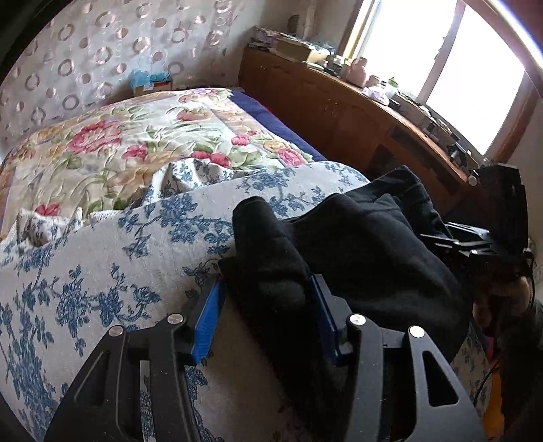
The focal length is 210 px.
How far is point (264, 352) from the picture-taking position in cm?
10.9

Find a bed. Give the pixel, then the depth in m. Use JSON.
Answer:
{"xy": [101, 251], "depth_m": 0.119}

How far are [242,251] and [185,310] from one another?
0.165 ft

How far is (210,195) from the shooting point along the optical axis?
175mm

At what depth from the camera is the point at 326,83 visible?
105.9cm

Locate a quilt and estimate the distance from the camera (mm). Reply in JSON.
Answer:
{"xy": [136, 136], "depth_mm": 620}

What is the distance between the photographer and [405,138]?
86.8 cm

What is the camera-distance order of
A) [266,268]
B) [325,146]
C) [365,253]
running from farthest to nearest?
[325,146] → [365,253] → [266,268]

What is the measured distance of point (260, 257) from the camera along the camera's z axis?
117 millimetres

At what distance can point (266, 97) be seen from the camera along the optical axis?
1.469m

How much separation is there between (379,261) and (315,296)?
67 millimetres

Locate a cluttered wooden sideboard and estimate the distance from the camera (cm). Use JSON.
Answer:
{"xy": [339, 109], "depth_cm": 108.2}

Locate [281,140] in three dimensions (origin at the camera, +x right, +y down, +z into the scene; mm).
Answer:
(61, -360, 800)

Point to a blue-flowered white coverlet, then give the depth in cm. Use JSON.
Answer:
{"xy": [112, 272], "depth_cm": 11.2}

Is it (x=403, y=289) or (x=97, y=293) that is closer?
(x=97, y=293)

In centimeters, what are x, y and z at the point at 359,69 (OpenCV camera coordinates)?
(64.2, -109.5, 102.5)

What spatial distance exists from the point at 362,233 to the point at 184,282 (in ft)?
0.415

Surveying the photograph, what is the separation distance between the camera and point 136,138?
0.612 metres

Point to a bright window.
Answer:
[441, 58]

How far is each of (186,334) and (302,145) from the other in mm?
876

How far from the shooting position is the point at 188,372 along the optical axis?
9.0 centimetres

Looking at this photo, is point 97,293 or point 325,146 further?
point 325,146
